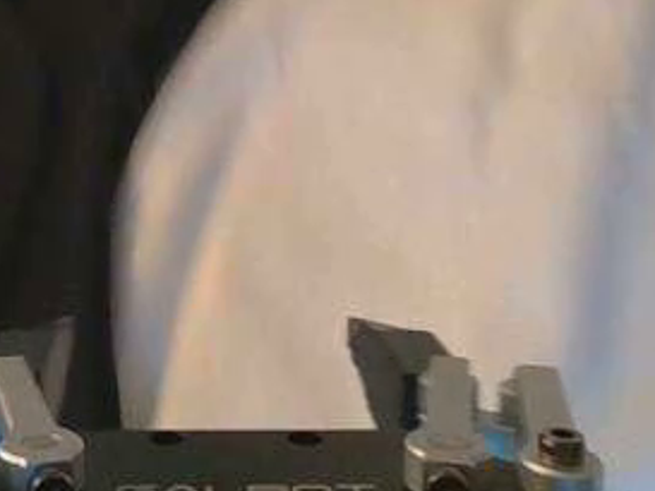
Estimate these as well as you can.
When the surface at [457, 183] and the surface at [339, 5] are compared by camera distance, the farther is the surface at [339, 5].
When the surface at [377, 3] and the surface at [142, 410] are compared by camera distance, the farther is the surface at [377, 3].
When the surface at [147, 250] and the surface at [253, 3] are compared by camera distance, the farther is the surface at [253, 3].
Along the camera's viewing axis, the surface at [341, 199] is 385 millimeters out.
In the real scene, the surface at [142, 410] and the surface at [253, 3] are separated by 225 millimeters, point to point.
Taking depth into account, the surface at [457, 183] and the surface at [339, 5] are 130 millimeters apart.
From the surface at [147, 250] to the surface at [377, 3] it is 159 millimeters.
